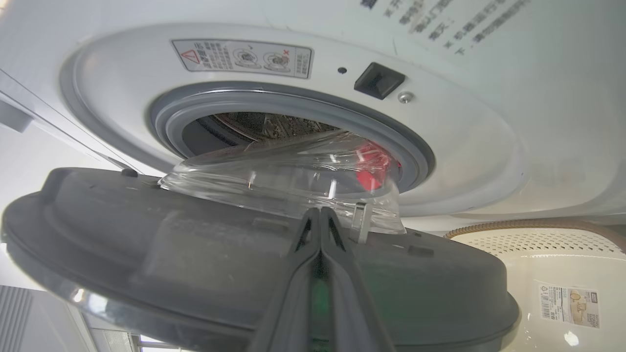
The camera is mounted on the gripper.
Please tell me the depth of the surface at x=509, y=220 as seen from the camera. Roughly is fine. ~36 cm.
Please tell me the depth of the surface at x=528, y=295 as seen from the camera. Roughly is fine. ~42 cm.
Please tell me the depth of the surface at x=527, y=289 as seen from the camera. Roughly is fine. ~42 cm.
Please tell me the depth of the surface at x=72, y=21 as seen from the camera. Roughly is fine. ~12 cm.
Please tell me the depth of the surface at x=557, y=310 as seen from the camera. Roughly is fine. ~38 cm.
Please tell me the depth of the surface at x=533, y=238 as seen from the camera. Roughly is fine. ~37 cm.
